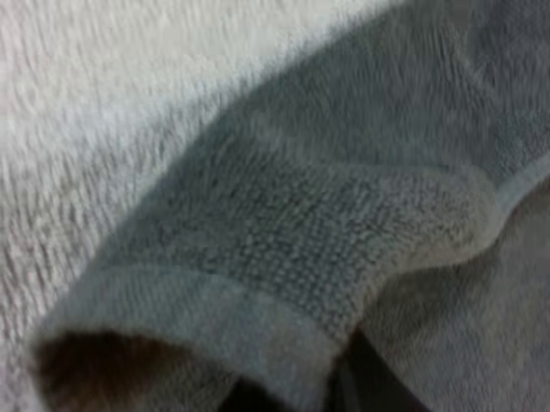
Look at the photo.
From where the picture was taken, the surface at (384,138) is about 12.8 centimetres away.
The depth of the surface at (419,39) is 13.5 centimetres.
The camera's distance to the surface at (274,107) comes out to 11.2 centimetres.
Of the surface at (64,63) and the surface at (518,66), the one sitting further away is the surface at (518,66).
The distance between the lens and the surface at (485,295) is 14.6 centimetres.
